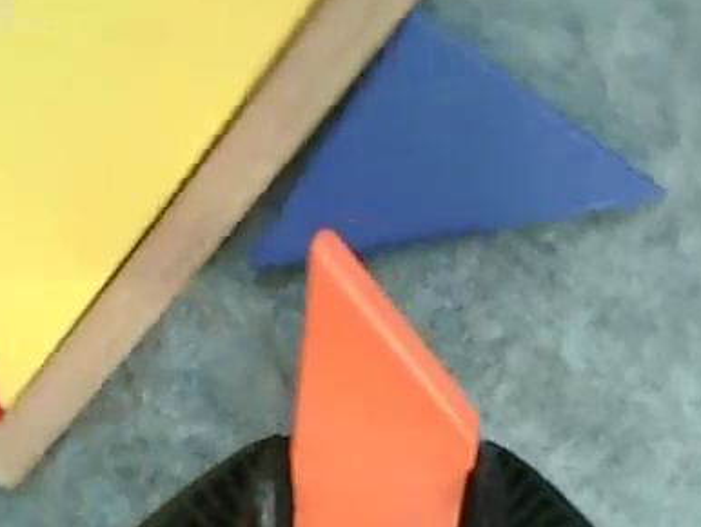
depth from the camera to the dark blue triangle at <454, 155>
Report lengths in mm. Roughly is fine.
~135 millimeters

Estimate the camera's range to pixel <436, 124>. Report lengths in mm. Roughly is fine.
~134 millimeters

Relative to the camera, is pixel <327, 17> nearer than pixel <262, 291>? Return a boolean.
true

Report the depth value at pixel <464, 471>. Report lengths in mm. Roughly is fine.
~118 millimeters

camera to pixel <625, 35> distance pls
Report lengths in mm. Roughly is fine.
~136 millimeters

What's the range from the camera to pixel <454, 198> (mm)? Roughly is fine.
~137 millimeters

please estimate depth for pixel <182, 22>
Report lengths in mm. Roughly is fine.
~129 millimeters

